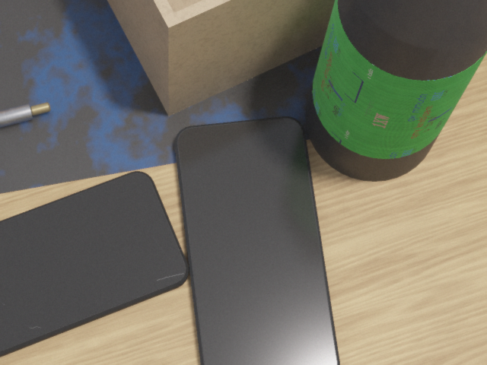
Input: How far is the plug near (22, 113) from where the picture was taken?
A: 12.4 inches
B: 28.4 inches
C: 18.8 inches
D: 43.0 inches
Output: B
Input: which of point (386, 11) and point (260, 184) does the camera see from farther away
A: point (386, 11)
B: point (260, 184)
Output: B
Input: Depth reading at point (80, 256)?
A: 46.2 inches
B: 27.6 inches
Output: B
Input: Which is at less depth: point (125, 119) or point (332, 62)?
A: point (332, 62)
B: point (125, 119)
Output: A
